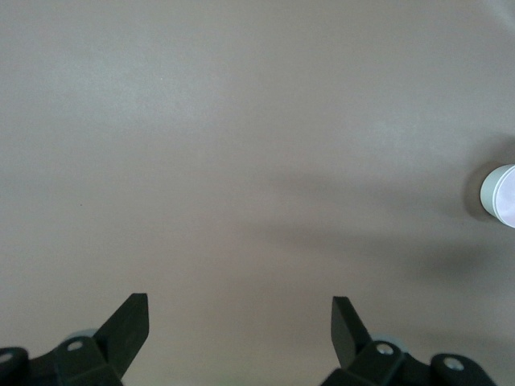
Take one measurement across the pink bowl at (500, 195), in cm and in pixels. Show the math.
Real size ≈ 9.2 cm
Edge pixels: (496, 168), (496, 219)
Apparent size = 219 − 168 = 51 px
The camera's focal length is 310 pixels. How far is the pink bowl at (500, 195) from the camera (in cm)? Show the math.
Depth = focal length × real size ÷ apparent size = 310 × 9.2 ÷ 51 = 55.9 cm
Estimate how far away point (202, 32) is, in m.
0.50
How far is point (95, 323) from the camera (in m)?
0.57
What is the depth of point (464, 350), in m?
0.63
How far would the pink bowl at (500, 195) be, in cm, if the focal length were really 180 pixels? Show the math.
Depth = focal length × real size ÷ apparent size = 180 × 9.2 ÷ 51 = 32.5 cm
